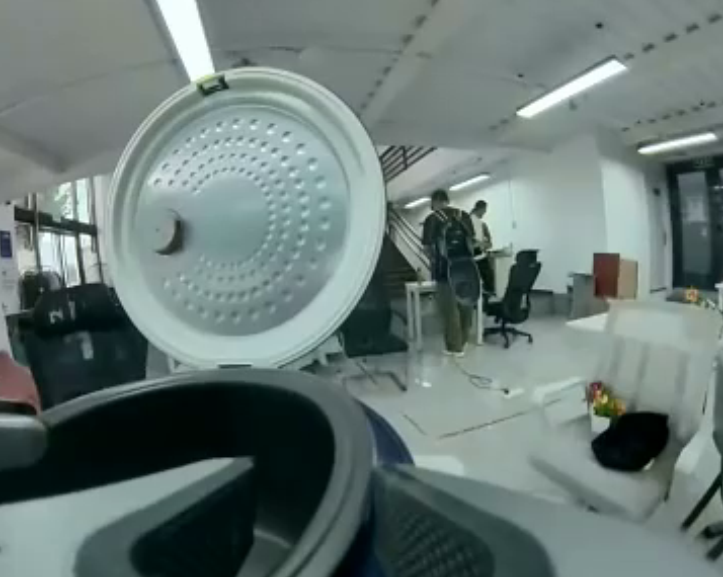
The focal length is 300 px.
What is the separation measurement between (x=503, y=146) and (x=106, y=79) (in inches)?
194.32

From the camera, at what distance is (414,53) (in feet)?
7.562

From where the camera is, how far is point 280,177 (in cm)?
24.0

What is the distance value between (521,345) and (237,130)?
3.750 m

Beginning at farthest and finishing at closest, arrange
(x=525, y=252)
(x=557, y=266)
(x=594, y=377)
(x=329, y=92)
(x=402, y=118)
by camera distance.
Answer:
1. (x=557, y=266)
2. (x=402, y=118)
3. (x=525, y=252)
4. (x=594, y=377)
5. (x=329, y=92)

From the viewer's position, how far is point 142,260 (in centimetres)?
24.8

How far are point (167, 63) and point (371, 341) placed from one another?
278.5cm

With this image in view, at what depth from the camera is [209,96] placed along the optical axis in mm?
233

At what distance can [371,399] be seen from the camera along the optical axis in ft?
7.637

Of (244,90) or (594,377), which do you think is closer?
(244,90)

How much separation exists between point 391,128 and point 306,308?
422.2 centimetres

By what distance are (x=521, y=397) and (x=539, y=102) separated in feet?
8.727

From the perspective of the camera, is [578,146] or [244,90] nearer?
[244,90]

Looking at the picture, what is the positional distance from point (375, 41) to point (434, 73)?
78.7 centimetres

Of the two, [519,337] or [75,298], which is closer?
[75,298]

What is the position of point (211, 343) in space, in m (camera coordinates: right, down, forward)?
(-0.129, 0.047, 0.242)

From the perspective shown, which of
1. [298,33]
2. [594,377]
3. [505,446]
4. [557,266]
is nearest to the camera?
[594,377]

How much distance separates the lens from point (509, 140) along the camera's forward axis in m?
4.336

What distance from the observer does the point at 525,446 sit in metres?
1.579

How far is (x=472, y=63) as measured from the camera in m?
2.574

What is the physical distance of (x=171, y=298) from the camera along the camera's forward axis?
24.8cm

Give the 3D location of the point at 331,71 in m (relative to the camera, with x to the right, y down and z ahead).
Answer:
(-0.227, -2.029, 2.565)

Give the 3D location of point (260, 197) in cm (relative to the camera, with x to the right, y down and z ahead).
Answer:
(-8.3, -7.8, 24.3)
